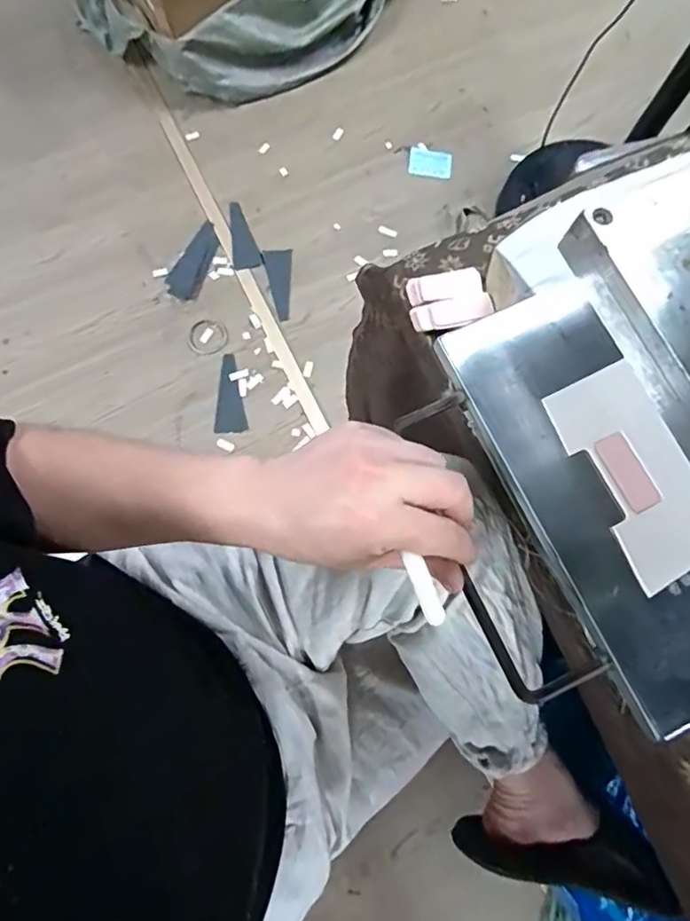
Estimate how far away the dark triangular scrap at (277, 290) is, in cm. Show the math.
Edges: (281, 250), (281, 321)
Physical span ≈ 17.0 cm
Span in pixels = 321 − 250 = 71 px
Focal length ≈ 560 px
Distance = focal length × physical span / span in pixels = 560 × 17.0 / 71 = 134.1 cm
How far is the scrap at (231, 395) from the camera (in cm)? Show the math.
Edges: (231, 354), (231, 433)
Physical span ≈ 17.9 cm
Span in pixels = 433 − 354 = 79 px
Distance = focal length × physical span / span in pixels = 560 × 17.9 / 79 = 126.9 cm
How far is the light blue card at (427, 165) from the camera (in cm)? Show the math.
Edges: (408, 159), (452, 166)
Physical span ≈ 11.1 cm
Span in pixels = √((452 − 408)² + (166 − 159)²) = 45 px
Distance = focal length × physical span / span in pixels = 560 × 11.1 / 45 = 138.1 cm
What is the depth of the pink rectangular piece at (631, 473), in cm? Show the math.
Edges: (604, 437), (648, 509)
Physical span ≈ 5.4 cm
Span in pixels = √((648 − 604)² + (509 − 437)²) = 84 px
Distance = focal length × physical span / span in pixels = 560 × 5.4 / 84 = 36.0 cm
